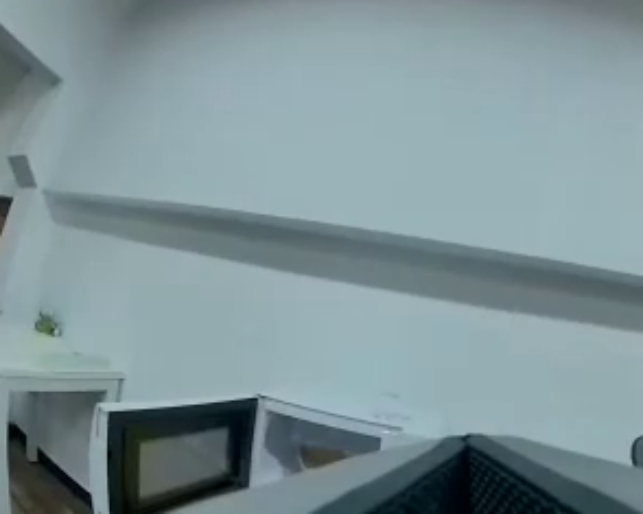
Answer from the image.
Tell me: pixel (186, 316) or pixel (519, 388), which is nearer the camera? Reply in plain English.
Pixel (519, 388) is nearer.
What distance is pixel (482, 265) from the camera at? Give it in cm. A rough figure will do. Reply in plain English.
It's about 100 centimetres away.
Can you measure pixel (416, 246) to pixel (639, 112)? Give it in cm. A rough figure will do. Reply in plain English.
It's about 99 centimetres.
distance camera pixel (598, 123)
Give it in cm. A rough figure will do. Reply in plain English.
It's about 83 centimetres away.
